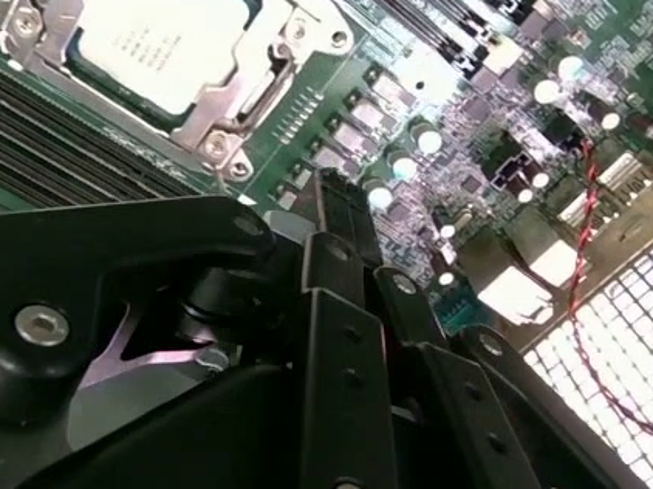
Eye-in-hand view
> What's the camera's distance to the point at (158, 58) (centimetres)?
Approximately 18.7 cm.
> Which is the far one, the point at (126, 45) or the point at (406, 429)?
That would be the point at (126, 45).
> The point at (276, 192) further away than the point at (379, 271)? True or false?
True.
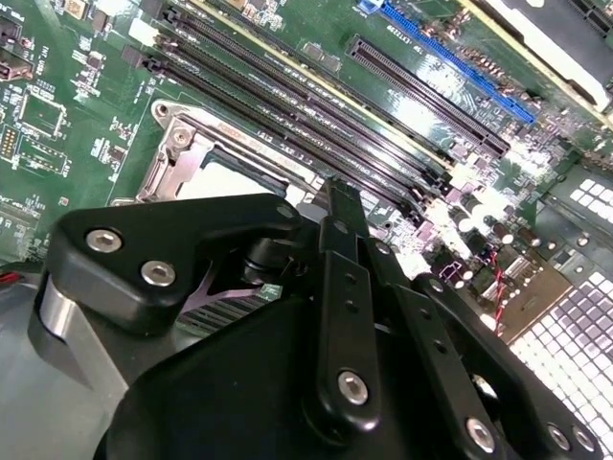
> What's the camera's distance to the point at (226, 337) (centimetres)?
Approximately 6.9 cm.
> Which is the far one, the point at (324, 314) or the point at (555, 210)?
That would be the point at (555, 210).
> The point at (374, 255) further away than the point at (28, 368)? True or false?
False.
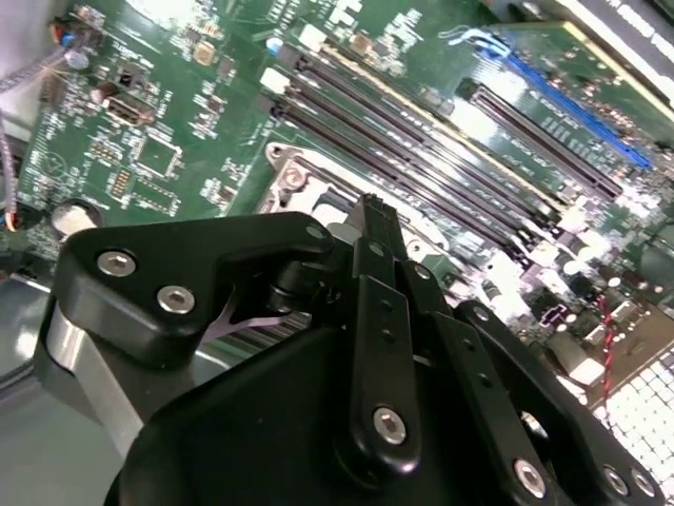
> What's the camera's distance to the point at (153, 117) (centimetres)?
Approximately 18.0 cm.
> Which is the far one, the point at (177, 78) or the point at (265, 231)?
That would be the point at (177, 78).
